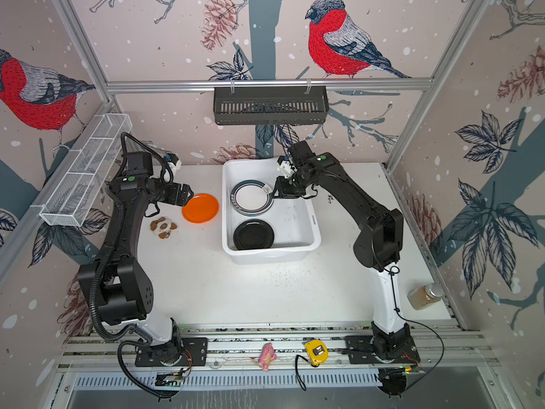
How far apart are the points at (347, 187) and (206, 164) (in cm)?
80.3
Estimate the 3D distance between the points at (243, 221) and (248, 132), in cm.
40.2
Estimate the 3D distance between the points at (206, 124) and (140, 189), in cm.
60.0
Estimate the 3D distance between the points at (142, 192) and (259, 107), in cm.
66.0
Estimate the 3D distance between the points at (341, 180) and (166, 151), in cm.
87.6
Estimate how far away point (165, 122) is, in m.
1.090
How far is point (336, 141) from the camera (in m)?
1.187
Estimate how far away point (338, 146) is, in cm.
120.8
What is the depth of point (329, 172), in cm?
65.9
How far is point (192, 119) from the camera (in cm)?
108.6
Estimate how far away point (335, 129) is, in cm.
113.5
